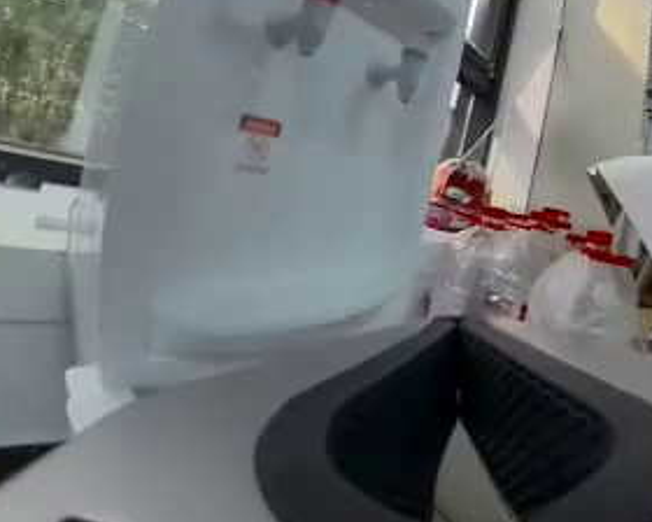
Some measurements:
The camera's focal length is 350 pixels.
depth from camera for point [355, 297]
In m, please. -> 0.318 metres
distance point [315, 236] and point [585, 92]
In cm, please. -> 143.3 centimetres
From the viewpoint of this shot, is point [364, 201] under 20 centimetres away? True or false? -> false
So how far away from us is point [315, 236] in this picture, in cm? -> 33.1 centimetres
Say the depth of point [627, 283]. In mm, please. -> 615 millimetres
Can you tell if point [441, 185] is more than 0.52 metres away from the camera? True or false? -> true
